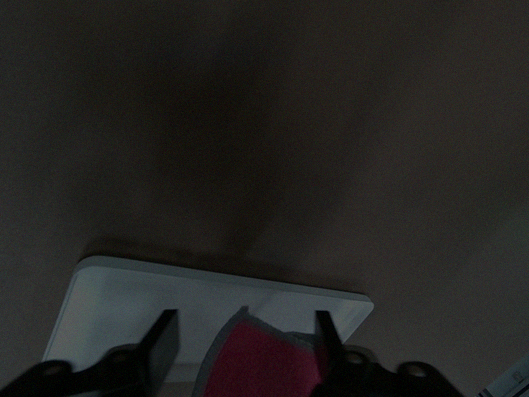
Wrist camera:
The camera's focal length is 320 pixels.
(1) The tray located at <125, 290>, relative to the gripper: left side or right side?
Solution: left
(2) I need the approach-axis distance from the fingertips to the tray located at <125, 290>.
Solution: about 0.020 m
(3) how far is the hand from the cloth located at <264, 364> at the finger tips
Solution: about 0.026 m
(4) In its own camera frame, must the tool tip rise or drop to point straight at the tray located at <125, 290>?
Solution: up
